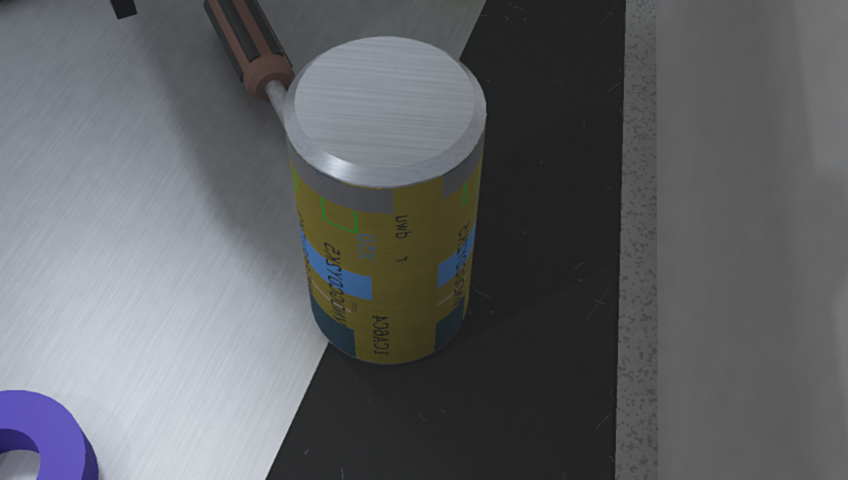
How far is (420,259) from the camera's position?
1.094 ft

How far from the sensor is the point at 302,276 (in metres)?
0.419

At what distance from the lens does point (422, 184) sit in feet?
0.985

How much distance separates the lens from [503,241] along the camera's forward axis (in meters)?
0.432

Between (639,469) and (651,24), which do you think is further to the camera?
(651,24)

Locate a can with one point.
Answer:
(386, 193)

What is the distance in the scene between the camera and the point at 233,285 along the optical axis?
16.36 inches

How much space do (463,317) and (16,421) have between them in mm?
175

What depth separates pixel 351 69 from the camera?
321 millimetres

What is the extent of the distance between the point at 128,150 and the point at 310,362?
0.146m

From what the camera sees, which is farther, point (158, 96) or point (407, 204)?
point (158, 96)

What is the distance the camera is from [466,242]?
0.351 m

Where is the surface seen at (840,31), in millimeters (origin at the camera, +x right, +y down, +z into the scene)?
(324, -162, 756)

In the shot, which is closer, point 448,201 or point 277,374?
point 448,201

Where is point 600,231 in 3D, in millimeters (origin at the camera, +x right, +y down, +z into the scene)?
(79, -4, 436)

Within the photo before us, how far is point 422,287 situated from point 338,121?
0.073 m

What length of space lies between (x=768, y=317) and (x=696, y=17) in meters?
0.641

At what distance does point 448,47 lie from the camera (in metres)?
0.502
